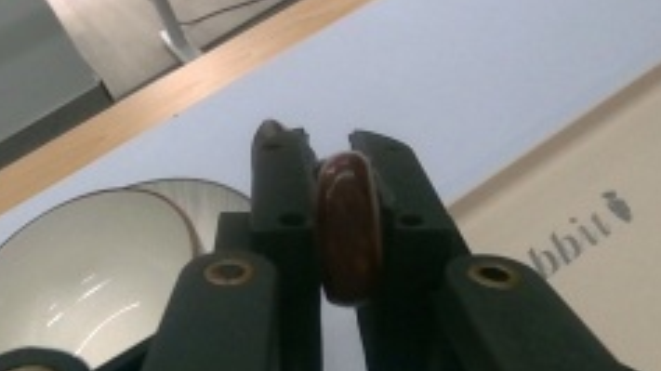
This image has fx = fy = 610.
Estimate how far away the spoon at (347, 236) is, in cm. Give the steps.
True size: about 2.3 cm
Edges: (342, 154), (352, 302)
Size in pixels = sqrt((352 - 342)^2 + (302 - 154)^2) = 148 px
Depth = focal length * true size / size in pixels = 610 * 2.3 / 148 = 9.5 cm
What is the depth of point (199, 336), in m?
0.07
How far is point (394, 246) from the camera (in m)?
0.09
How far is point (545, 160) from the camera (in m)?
0.31
